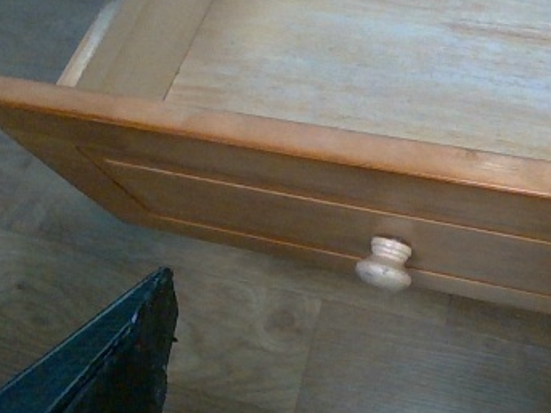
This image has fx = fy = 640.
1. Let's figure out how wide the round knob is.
Close to 2.1 centimetres.
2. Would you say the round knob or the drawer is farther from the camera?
The more distant is the drawer.
